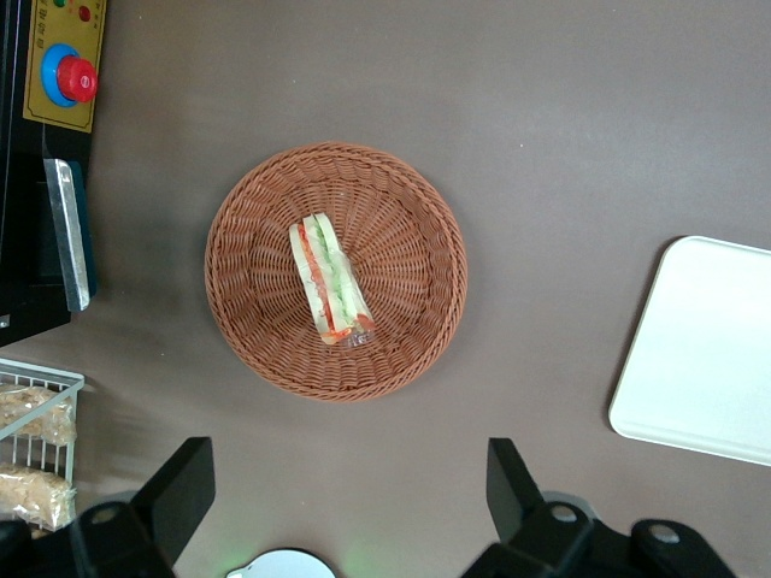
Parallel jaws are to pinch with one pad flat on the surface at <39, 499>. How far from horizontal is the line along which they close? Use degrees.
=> 82 deg.
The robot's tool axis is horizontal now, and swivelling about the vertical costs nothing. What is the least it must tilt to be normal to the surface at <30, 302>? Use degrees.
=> 0 deg.
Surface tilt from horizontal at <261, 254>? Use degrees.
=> 1 deg.
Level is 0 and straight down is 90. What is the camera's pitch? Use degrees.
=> 77 deg.
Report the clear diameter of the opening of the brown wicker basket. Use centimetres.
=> 27.5cm.
